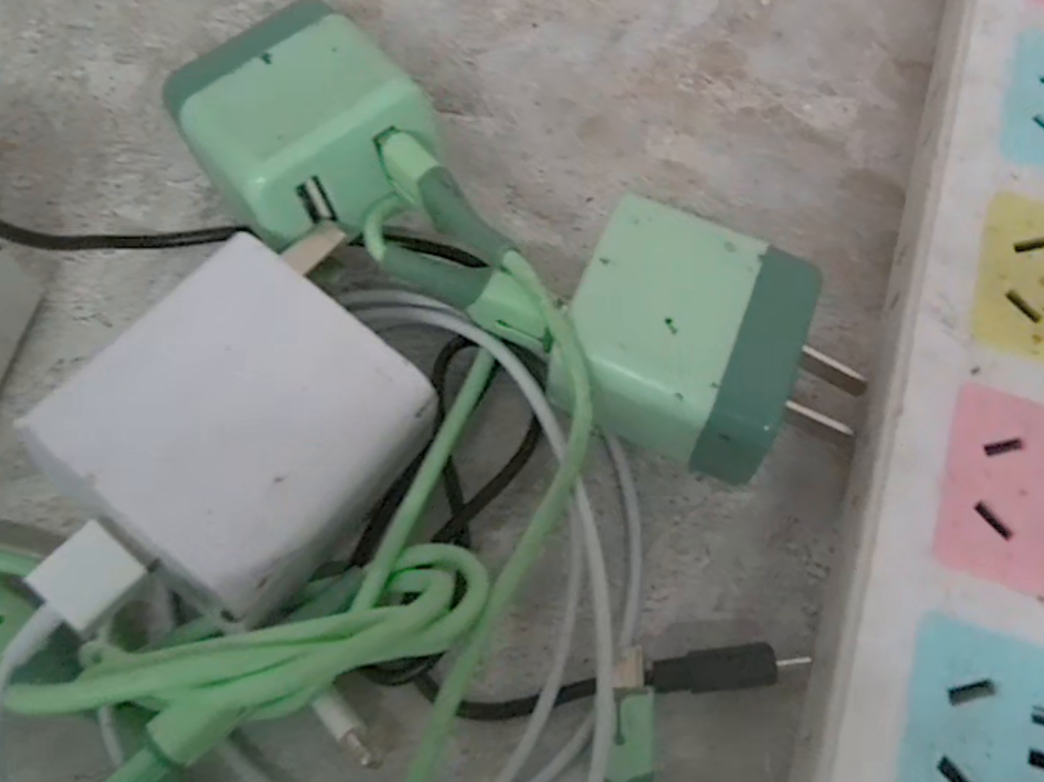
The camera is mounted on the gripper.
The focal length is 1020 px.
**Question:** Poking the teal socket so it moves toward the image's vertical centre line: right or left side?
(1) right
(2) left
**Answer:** (1) right

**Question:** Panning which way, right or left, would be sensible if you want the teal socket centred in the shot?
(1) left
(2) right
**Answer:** (2) right

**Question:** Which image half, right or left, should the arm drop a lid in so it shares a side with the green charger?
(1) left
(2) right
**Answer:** (2) right

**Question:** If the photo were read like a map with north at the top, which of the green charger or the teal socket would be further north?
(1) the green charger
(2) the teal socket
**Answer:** (1) the green charger

